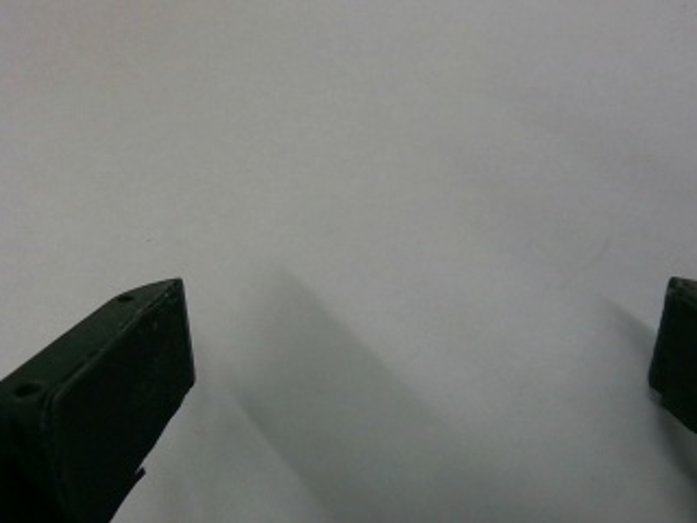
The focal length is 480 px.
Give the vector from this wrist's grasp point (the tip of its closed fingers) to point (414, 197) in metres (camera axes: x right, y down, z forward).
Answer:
(0.002, -0.023, 0.012)

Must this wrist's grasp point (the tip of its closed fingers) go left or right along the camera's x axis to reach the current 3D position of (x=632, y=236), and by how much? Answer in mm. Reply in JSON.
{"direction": "right", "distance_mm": 52}

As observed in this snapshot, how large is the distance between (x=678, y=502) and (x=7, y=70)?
23.4 centimetres

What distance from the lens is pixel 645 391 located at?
0.308 ft

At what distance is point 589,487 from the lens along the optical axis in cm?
8.8

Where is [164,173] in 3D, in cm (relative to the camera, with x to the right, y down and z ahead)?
(-5.3, -2.6, 14.1)

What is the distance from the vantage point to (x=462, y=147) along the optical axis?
0.128m

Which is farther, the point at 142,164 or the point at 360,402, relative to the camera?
the point at 142,164

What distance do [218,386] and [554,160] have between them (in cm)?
10.1

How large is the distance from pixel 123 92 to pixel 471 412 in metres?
0.147

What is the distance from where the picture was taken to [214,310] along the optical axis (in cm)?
11.9

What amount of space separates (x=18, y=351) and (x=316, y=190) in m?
0.085

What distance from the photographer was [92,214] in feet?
0.455

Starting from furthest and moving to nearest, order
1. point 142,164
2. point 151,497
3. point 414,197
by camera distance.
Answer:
1. point 142,164
2. point 414,197
3. point 151,497

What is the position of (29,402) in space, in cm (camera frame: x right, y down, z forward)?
(-3.6, 1.6, 5.6)

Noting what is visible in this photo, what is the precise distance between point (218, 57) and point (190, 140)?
3.5cm

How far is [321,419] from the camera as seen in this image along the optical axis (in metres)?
0.103

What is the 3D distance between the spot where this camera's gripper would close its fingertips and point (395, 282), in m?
0.005

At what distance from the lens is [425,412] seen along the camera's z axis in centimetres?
10.0

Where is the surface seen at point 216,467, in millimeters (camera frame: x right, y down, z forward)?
(-28, 44, 102)

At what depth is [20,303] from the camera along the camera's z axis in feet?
0.422

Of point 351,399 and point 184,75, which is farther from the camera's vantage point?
point 184,75

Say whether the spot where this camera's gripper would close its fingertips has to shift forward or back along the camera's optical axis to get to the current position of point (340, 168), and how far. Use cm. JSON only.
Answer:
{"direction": "forward", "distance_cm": 2.0}

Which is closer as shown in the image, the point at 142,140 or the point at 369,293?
the point at 369,293

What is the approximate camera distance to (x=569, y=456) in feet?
0.300

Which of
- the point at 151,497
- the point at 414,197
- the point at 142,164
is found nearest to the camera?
the point at 151,497

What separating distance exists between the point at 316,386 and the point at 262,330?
0.064 feet
